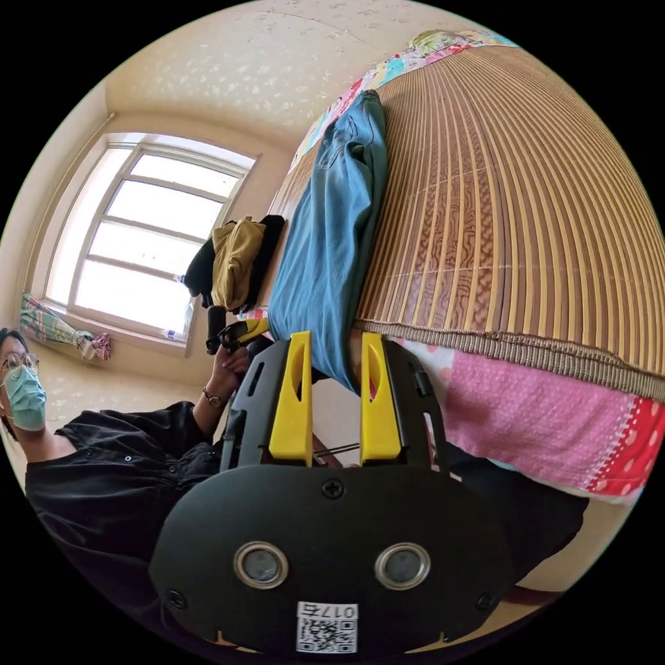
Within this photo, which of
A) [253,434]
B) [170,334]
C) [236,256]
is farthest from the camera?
[170,334]

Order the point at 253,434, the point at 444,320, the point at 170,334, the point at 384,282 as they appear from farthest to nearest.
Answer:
1. the point at 170,334
2. the point at 384,282
3. the point at 444,320
4. the point at 253,434

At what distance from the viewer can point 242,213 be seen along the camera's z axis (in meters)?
1.217

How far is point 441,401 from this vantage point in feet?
0.338

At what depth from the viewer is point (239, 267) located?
0.470 metres

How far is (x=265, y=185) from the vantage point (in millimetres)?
1224

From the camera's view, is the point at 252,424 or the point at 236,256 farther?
the point at 236,256

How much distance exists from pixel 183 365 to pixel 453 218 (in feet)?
5.713

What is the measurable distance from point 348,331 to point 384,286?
0.050 metres

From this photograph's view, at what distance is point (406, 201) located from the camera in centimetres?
15.2

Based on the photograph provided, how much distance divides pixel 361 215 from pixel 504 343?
165mm

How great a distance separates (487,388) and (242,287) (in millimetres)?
566

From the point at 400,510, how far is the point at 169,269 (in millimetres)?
1841

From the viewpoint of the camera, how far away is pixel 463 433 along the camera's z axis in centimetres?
9.5

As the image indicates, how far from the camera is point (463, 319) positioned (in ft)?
0.306

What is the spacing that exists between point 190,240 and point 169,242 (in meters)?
0.197

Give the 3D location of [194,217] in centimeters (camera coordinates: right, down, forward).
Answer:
(-115.1, -102.1, 117.5)

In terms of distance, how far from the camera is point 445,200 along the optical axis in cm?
11.4

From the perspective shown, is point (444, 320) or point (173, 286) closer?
point (444, 320)

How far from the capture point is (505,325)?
73 millimetres

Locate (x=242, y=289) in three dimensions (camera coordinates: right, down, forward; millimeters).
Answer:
(-256, -142, 504)

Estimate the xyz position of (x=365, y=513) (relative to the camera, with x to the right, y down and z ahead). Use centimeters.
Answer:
(0.8, 4.5, 3.8)
